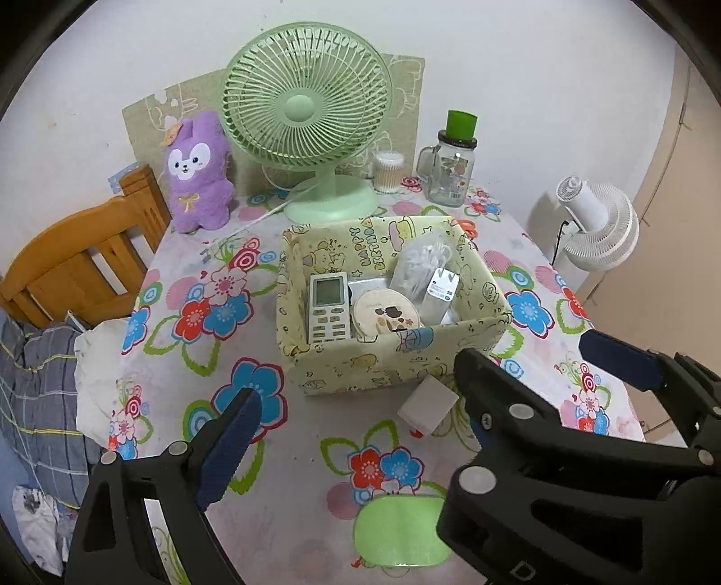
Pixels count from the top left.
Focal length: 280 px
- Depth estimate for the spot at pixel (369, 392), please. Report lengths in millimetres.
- 276 mm
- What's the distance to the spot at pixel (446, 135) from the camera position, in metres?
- 0.393 m
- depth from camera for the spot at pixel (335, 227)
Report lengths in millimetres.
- 286 mm
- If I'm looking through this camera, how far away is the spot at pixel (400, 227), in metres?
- 0.301 m
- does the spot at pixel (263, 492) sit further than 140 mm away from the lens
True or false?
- true
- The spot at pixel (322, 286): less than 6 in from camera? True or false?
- false
